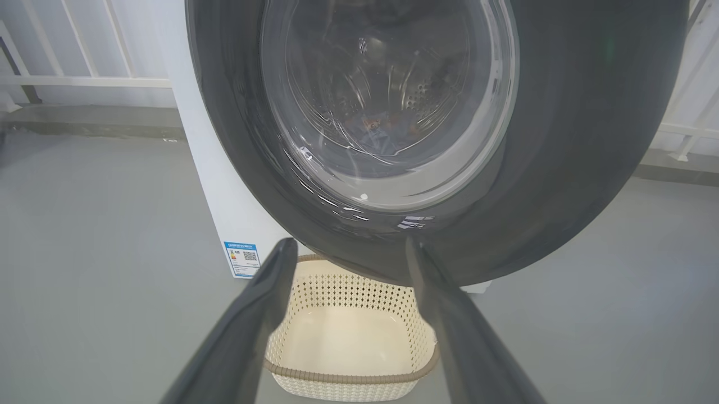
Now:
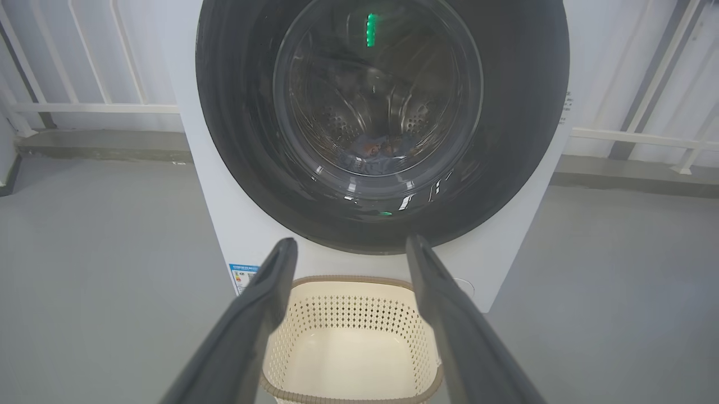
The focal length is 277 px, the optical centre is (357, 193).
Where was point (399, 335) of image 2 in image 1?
[395, 314]
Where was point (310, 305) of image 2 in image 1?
[307, 284]
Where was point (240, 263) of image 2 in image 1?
[235, 241]
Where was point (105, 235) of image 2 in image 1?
[96, 213]
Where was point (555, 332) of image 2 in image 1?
[549, 312]
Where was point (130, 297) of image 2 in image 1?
[123, 275]
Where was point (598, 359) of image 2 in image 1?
[590, 339]
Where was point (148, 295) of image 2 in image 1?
[142, 273]
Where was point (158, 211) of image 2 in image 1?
[150, 189]
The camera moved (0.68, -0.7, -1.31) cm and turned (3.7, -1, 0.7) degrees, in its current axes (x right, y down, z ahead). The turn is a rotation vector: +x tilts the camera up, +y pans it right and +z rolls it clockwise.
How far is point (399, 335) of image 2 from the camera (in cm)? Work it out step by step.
Same point in image 1: (395, 314)
Lens distortion: small
Without the rotation = (395, 314) rotated by (-3.7, 1, -0.7) degrees = (403, 336)
Parallax in x = 403 - 399 = 4 px, too small to triangulate
Estimated depth ~ 54.6 cm
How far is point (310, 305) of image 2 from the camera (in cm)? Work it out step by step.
Same point in image 1: (307, 284)
Lens distortion: small
Without the rotation = (307, 284) rotated by (-3.7, 1, -0.7) degrees = (312, 305)
Parallax in x = 312 - 310 = 2 px, too small to triangulate
Estimated depth ~ 54.0 cm
